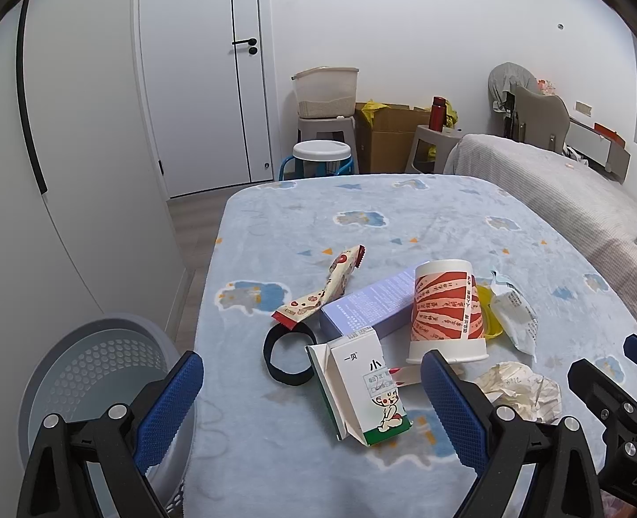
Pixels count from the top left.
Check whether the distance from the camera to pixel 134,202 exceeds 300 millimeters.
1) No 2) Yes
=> 2) Yes
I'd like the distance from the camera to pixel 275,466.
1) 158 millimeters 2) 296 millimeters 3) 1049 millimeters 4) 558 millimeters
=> 1) 158 millimeters
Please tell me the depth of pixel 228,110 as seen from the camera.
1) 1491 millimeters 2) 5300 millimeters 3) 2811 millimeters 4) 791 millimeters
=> 1) 1491 millimeters
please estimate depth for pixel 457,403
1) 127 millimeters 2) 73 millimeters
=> 2) 73 millimeters
